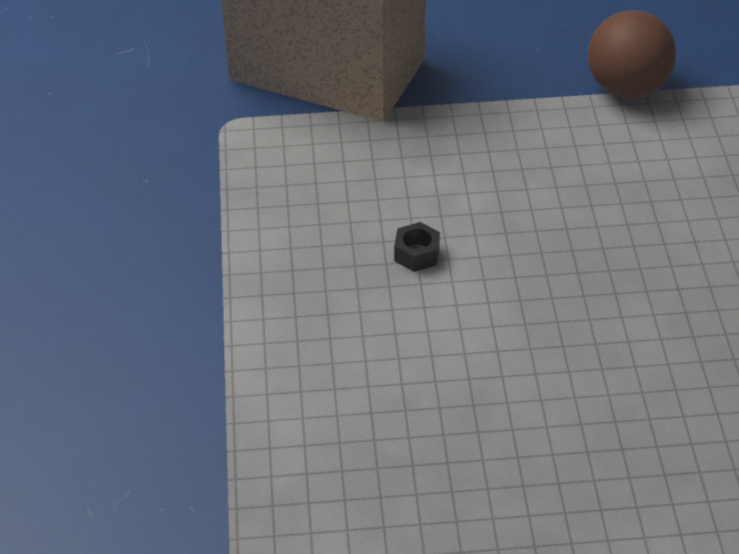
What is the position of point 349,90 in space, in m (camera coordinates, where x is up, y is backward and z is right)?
(0.091, -0.737, -0.010)

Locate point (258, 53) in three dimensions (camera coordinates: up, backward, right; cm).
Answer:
(11.0, -74.5, -5.5)

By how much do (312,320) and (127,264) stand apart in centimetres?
9.1

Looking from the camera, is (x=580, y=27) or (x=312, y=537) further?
(x=580, y=27)

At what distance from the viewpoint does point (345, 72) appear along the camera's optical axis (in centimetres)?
73.0

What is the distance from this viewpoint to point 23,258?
2.237 feet

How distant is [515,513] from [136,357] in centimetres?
17.5

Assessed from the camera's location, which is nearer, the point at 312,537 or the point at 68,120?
the point at 312,537

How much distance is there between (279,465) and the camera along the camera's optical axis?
23.60 inches

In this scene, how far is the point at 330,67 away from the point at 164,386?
191 millimetres

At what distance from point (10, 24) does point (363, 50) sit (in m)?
0.209

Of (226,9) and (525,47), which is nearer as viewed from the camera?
(226,9)

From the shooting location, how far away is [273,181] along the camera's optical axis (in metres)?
0.714

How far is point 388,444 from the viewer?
60.6cm

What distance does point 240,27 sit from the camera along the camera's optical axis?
73.8cm

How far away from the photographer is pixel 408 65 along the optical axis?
0.753 metres

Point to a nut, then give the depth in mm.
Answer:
(417, 237), 681 mm

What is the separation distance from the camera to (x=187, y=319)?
65.5cm
